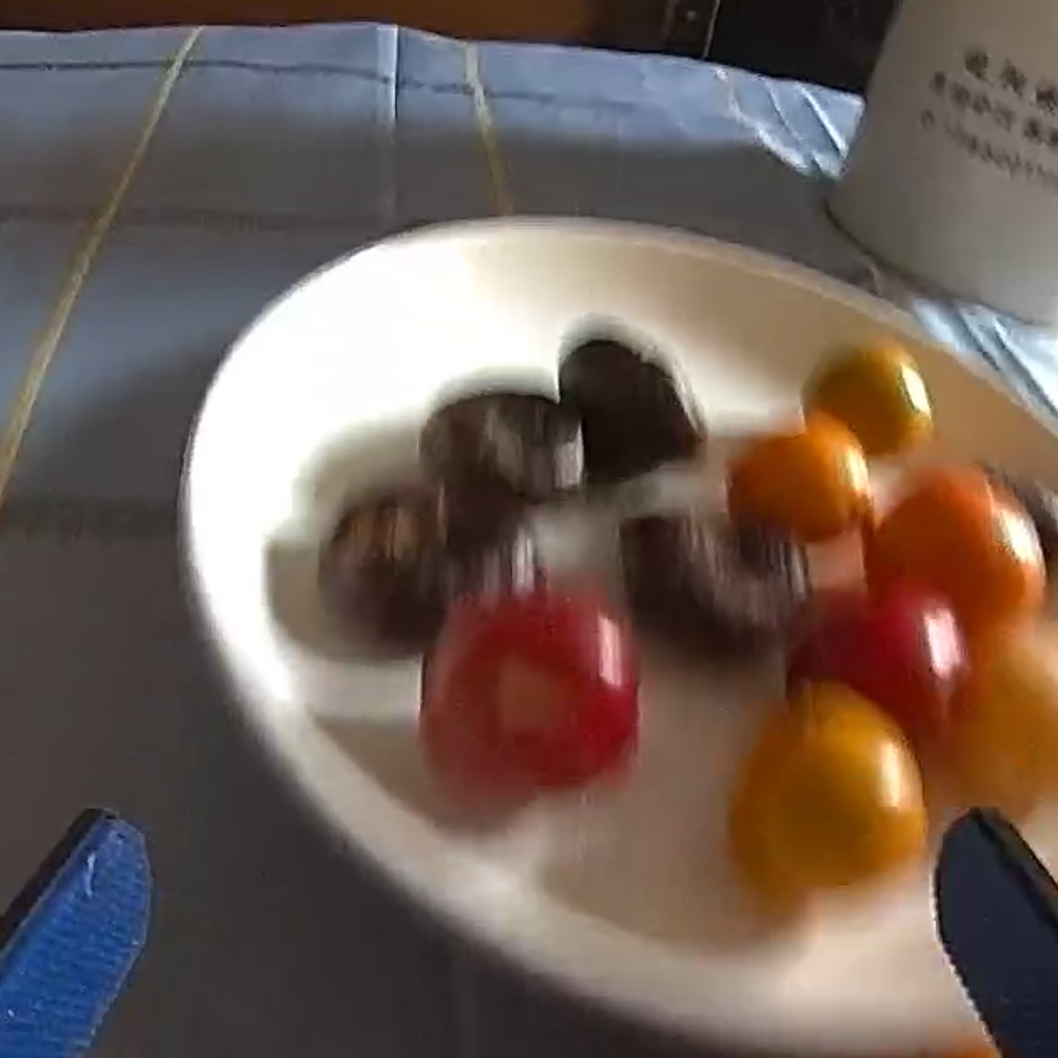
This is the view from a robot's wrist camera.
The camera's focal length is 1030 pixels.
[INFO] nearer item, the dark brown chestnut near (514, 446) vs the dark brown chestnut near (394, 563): dark brown chestnut near (394, 563)
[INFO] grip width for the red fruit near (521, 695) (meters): 0.037
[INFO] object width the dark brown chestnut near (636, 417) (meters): 0.027
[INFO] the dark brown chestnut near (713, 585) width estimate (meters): 0.043
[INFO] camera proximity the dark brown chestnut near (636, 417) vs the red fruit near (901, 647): red fruit
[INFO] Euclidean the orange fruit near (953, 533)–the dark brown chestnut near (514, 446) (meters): 0.105
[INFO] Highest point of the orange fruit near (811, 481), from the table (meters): 0.042
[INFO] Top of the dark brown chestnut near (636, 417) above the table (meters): 0.042
